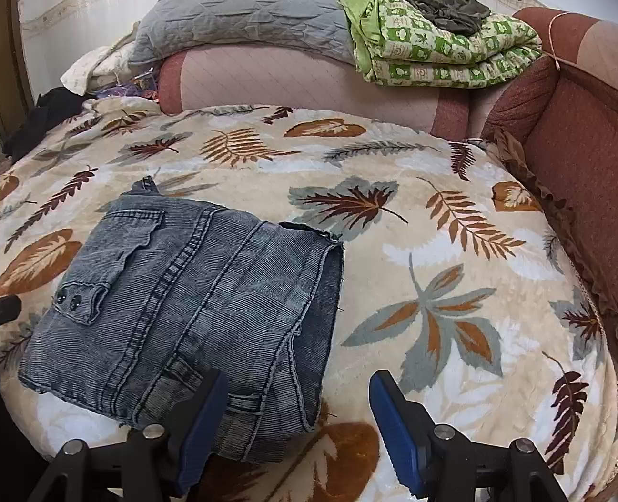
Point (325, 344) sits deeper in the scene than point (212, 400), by 12 centimeters.
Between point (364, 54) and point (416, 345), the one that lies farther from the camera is point (364, 54).
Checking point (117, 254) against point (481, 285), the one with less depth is point (117, 254).
